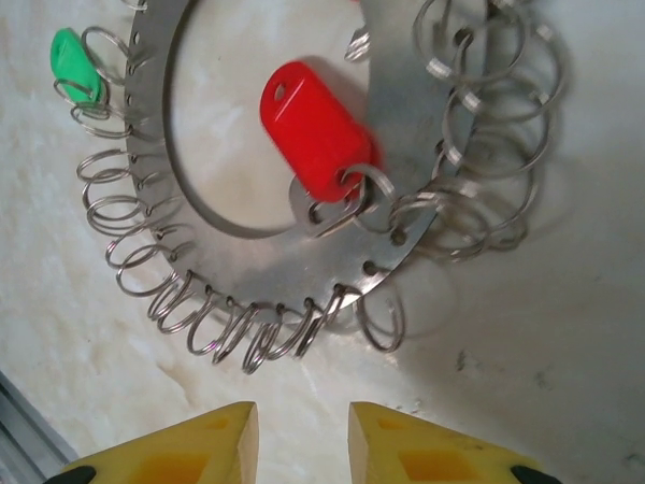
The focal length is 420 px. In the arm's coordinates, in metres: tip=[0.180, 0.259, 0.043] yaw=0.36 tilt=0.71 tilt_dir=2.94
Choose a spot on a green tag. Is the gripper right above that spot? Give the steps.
Green tag: pixel (76, 67)
Where the gripper would land: (373, 377)
Offset right in the image ≈ -0.140 m
Offset up in the image ≈ 0.113 m
Image right, in the arm's axes = (cos(yaw), sin(yaw)) = (cos(0.36), sin(0.36)) = (0.936, 0.352)
Image up, in the arm's axes = (-sin(yaw), cos(yaw)) = (-0.352, 0.936)
Move = offset right · image right + offset up · image up = -0.140 · (0.936, 0.352) + 0.113 · (-0.352, 0.936) = (-0.171, 0.056) m
New position = tip + move = (0.180, 0.259) + (-0.171, 0.056) = (0.009, 0.315) m
Distance to move = √((-0.171)² + 0.056²) = 0.180 m
Lined up (within 0.02 m)? 0.180 ≥ 0.02, so no
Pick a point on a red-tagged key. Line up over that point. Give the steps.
Red-tagged key: pixel (314, 129)
Where the gripper would land: (373, 377)
Offset right in the image ≈ -0.011 m
Offset up in the image ≈ 0.067 m
Image right, in the arm's axes = (cos(yaw), sin(yaw)) = (cos(0.36), sin(0.36)) = (0.936, 0.352)
Image up, in the arm's axes = (-sin(yaw), cos(yaw)) = (-0.352, 0.936)
Move = offset right · image right + offset up · image up = -0.011 · (0.936, 0.352) + 0.067 · (-0.352, 0.936) = (-0.034, 0.059) m
New position = tip + move = (0.180, 0.259) + (-0.034, 0.059) = (0.146, 0.318) m
Distance to move = √((-0.034)² + 0.059²) = 0.068 m
Already lined up (within 0.02 m)? 0.068 ≥ 0.02, so no
